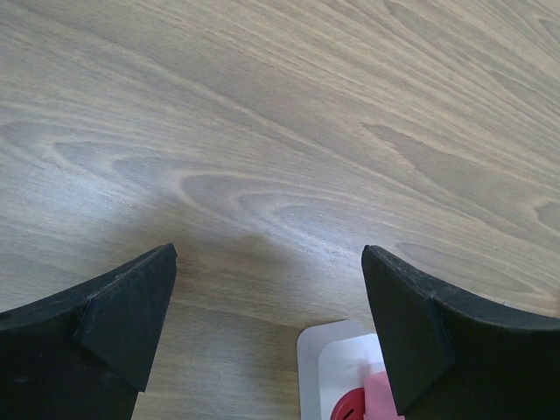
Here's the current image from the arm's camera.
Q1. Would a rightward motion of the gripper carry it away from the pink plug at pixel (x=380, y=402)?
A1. No.

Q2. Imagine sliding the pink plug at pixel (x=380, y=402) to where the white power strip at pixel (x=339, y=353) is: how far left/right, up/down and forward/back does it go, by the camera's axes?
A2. 0.019 m to the left, 0.019 m up, 0.015 m forward.

